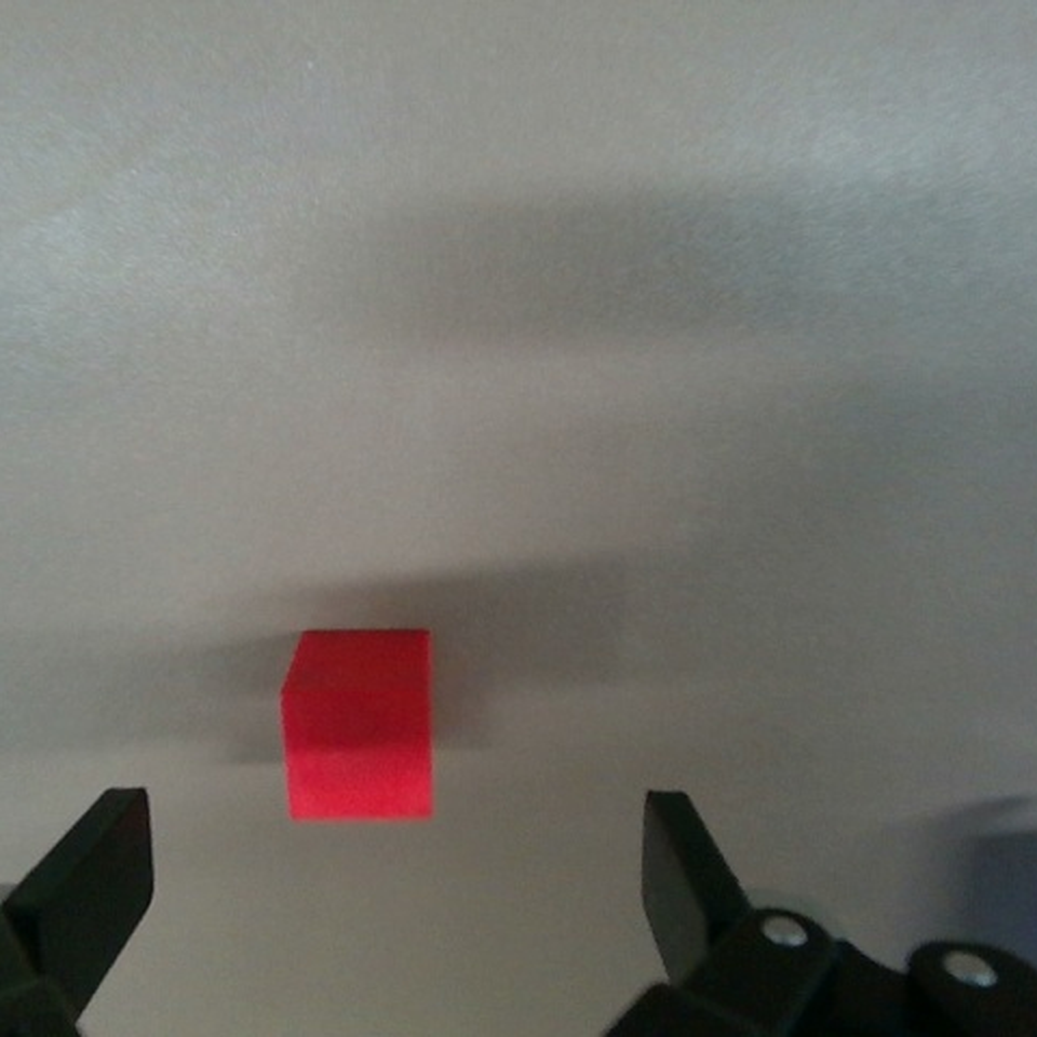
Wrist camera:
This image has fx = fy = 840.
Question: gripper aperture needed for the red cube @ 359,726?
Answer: Roughly 34 mm.

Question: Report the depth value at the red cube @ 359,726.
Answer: Roughly 188 mm.

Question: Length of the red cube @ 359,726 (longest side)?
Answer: Roughly 48 mm.

